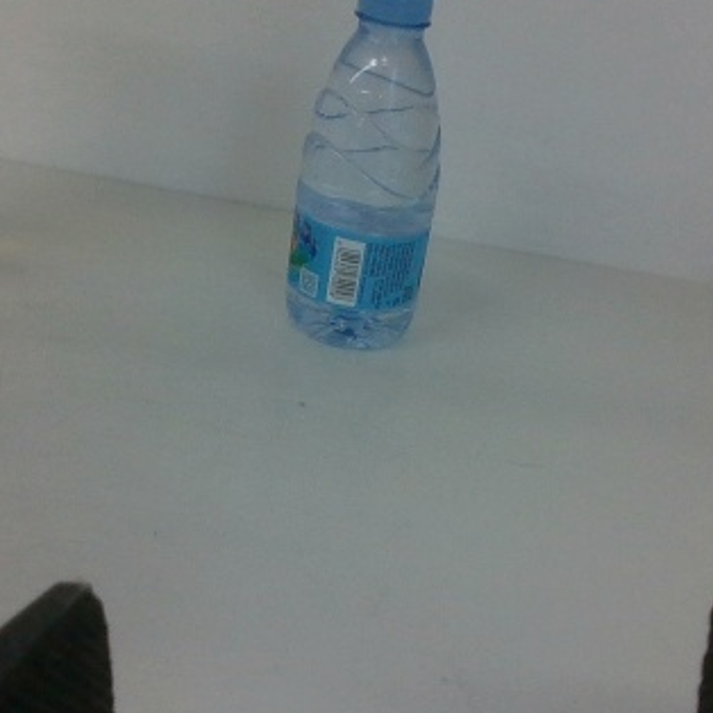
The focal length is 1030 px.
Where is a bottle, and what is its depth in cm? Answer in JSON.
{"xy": [371, 148], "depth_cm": 44.6}
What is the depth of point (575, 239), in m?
0.644
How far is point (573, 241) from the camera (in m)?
0.645
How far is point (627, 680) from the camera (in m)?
0.334
